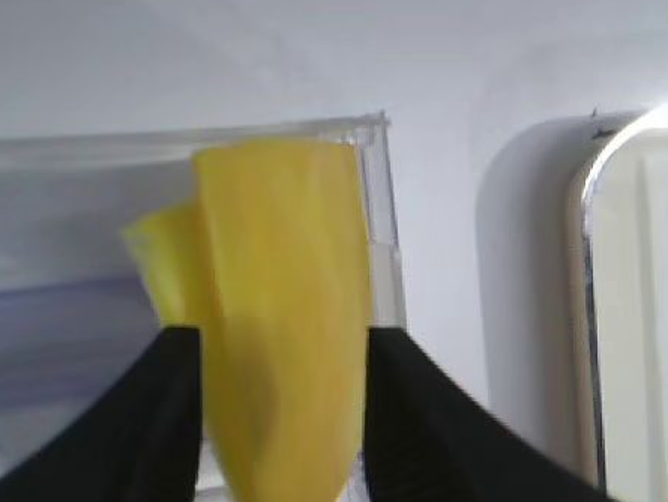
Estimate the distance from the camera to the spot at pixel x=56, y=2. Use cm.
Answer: around 20.1 centimetres
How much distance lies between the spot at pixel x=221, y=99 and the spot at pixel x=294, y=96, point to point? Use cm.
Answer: around 2.2 centimetres
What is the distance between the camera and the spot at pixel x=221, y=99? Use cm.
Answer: around 21.3 centimetres
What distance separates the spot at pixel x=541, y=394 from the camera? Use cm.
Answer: around 24.7 centimetres
